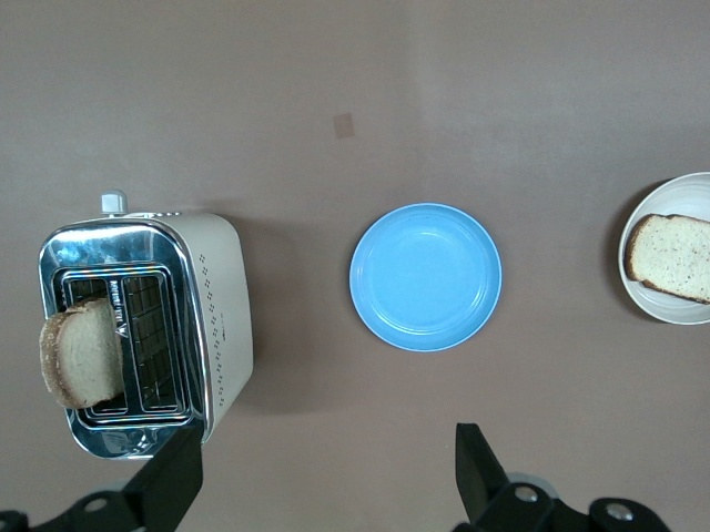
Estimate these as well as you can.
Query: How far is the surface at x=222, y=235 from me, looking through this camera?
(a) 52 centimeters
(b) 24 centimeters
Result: a
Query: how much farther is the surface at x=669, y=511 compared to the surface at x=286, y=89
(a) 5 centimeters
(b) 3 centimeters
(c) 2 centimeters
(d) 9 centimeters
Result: d
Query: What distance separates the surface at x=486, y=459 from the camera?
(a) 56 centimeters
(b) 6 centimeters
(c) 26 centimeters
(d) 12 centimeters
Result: d
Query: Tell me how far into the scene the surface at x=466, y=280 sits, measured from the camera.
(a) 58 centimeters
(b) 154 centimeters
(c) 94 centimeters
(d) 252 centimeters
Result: a
